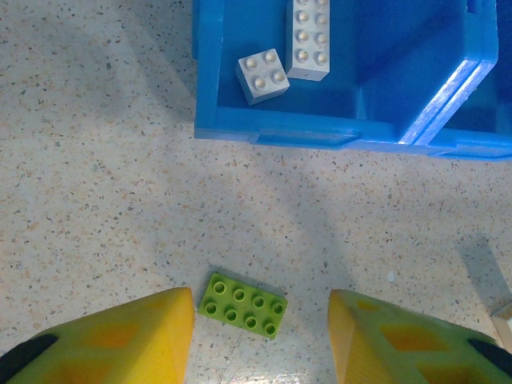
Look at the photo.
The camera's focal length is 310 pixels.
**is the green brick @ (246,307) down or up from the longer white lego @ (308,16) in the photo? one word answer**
down

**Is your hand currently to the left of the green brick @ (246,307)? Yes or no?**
no

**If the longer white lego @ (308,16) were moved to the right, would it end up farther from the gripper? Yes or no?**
yes

